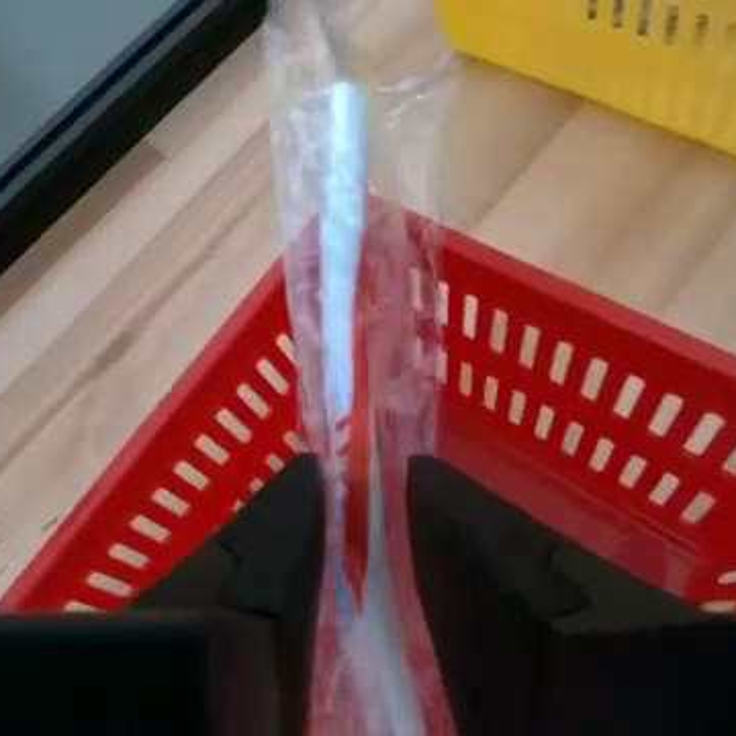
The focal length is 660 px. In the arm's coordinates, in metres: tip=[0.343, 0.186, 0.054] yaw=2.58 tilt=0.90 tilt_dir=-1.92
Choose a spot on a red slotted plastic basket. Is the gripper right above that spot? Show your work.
Red slotted plastic basket: pixel (630, 442)
Where the gripper would land: (377, 505)
Offset right in the picture ~ 0.048 m
Offset up in the picture ~ 0.016 m
Picture right, in the arm's axes = (cos(yaw), sin(yaw)) = (cos(2.58), sin(2.58)) = (-0.846, 0.533)
Picture up, in the arm's axes = (-sin(yaw), cos(yaw)) = (-0.533, -0.846)
Move = offset right * picture right + offset up * picture up = 0.048 * (-0.846, 0.533) + 0.016 * (-0.533, -0.846) = (-0.049, 0.012) m
Target = tip + move = (0.343, 0.186) + (-0.049, 0.012) = (0.294, 0.198) m
Distance to move = sqrt((-0.049)**2 + 0.012**2) = 0.050 m
Lined up (within 0.02 m)? 0.050 >= 0.02, so no
